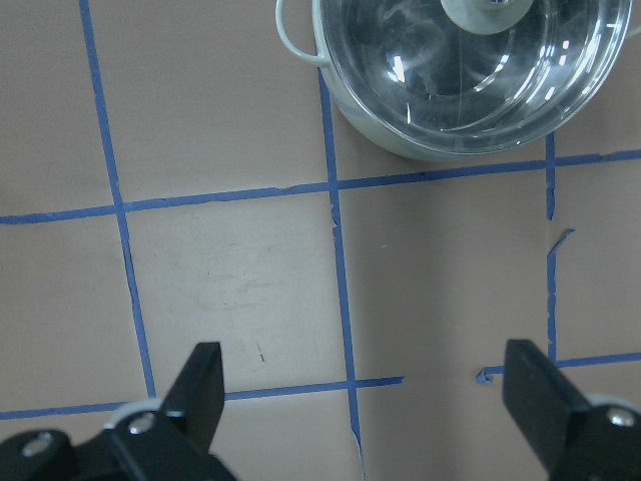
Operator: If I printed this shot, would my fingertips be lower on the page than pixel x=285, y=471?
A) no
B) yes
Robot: A)
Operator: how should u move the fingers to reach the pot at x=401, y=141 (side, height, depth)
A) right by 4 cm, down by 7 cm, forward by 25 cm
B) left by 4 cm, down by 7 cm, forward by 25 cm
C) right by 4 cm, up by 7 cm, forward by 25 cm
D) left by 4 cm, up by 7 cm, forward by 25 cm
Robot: C)
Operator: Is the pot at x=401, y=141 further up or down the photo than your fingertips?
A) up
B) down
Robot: A)
